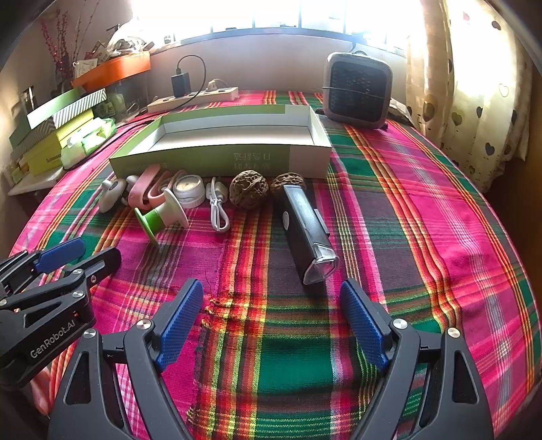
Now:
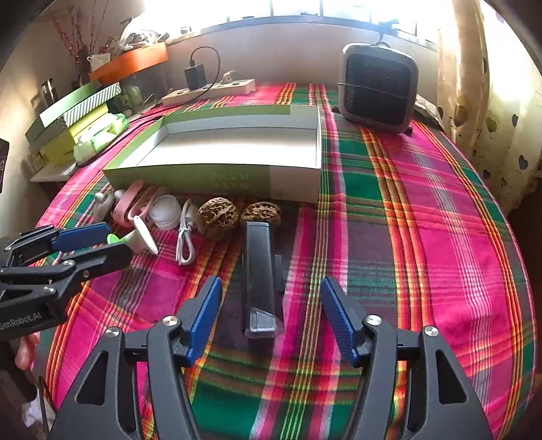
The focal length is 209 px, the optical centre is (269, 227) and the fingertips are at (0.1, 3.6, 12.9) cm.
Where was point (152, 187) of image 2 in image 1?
[168, 171]
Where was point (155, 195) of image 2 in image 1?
[175, 176]
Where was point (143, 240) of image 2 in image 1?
[177, 210]
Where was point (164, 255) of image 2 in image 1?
[193, 228]
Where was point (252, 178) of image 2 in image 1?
[273, 157]
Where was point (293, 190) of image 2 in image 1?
[308, 167]
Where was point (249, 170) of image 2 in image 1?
[271, 149]
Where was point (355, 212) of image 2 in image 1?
[358, 184]
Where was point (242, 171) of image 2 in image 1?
[265, 151]
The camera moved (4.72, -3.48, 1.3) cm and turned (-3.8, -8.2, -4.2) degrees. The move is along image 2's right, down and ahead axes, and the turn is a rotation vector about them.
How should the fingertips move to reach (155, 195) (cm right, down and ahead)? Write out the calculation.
Match in image 1: (175, 176)
Lens distortion: too large to triangulate
Estimated depth ≈ 17.1 cm
Right of the camera ≈ -10.4 cm
Down from the camera ≈ -2.9 cm
Offset = (right, down, depth) - fingertips = (-10.4, -2.9, 17.1) - (0.1, 3.6, 12.9) = (-10.5, -6.5, 4.2) cm
Would closing now pinch that exact spot? no
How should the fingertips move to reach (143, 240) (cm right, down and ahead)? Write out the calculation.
Match in image 1: (177, 210)
Lens distortion: too large to triangulate
Estimated depth ≈ 12.6 cm
Right of the camera ≈ -8.7 cm
Down from the camera ≈ 0.9 cm
Offset = (right, down, depth) - fingertips = (-8.7, 0.9, 12.6) - (0.1, 3.6, 12.9) = (-8.8, -2.7, -0.3) cm
Would closing now pinch that exact spot? no
